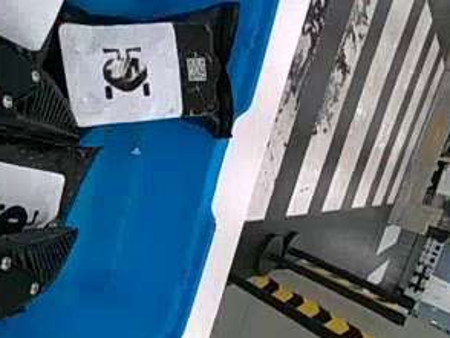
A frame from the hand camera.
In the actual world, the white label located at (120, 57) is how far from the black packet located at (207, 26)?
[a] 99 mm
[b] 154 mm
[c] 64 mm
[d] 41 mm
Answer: c
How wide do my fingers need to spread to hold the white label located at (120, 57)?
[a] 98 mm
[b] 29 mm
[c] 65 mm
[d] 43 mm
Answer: c
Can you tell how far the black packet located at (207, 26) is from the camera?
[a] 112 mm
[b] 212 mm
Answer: b
